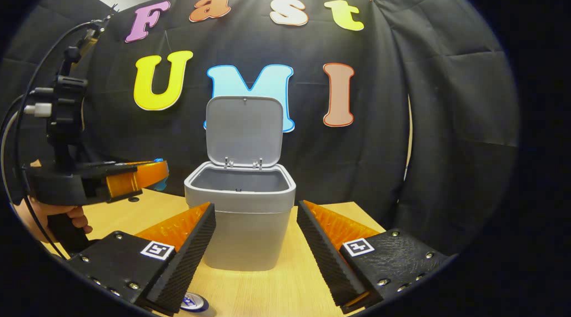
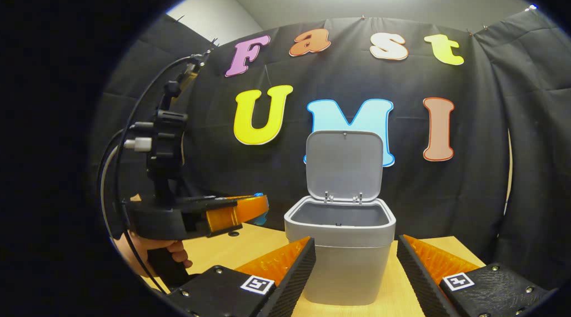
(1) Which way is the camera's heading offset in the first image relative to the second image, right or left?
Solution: Right
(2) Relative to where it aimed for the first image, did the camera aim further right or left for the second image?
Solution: Left
